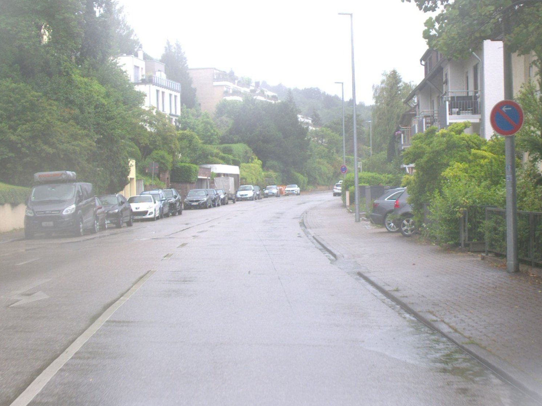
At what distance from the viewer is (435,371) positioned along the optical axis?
1039cm

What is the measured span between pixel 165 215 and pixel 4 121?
13099mm

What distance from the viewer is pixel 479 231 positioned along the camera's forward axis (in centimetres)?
2682

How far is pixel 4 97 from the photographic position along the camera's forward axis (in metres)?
55.4

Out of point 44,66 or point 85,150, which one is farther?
point 44,66

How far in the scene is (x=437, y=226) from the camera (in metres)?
30.9

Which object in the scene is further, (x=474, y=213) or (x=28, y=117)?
(x=28, y=117)

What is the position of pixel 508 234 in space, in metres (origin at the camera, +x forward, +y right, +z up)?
(23.10, 4.36, -0.57)

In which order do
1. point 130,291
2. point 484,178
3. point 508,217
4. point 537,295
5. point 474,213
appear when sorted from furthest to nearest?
point 484,178 > point 474,213 > point 508,217 > point 130,291 > point 537,295

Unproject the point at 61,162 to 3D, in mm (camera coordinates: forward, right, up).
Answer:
(55772, -9374, 1815)

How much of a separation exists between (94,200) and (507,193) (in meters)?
22.0

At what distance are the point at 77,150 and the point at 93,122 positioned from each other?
5.30 m

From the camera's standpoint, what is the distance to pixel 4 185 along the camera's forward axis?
47.9m

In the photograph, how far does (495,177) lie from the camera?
93.1 feet

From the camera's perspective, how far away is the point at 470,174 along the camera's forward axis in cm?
3135

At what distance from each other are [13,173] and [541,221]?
37.9 m

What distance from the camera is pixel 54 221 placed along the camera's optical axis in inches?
1689

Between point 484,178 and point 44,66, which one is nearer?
point 484,178

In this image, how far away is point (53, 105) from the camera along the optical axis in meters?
55.6

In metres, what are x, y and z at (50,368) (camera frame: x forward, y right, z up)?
(10.69, -1.89, -1.41)

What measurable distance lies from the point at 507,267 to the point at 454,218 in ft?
18.8

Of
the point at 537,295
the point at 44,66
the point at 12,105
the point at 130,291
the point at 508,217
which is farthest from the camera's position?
the point at 44,66

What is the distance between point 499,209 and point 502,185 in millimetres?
4193
